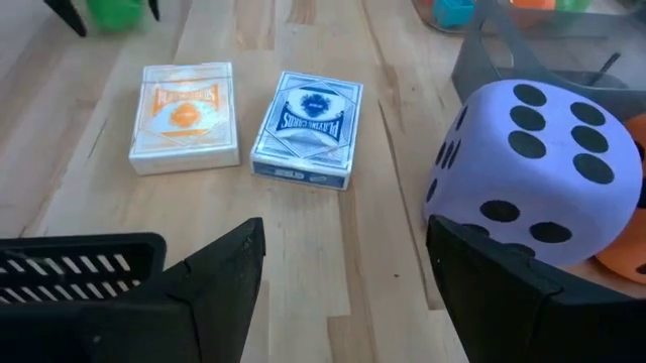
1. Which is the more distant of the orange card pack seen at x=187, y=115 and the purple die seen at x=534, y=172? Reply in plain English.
Between the orange card pack seen at x=187, y=115 and the purple die seen at x=534, y=172, the object deeper in the scene is the orange card pack.
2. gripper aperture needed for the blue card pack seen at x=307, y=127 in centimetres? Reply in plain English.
The width of the blue card pack seen at x=307, y=127 is 6.5 cm.
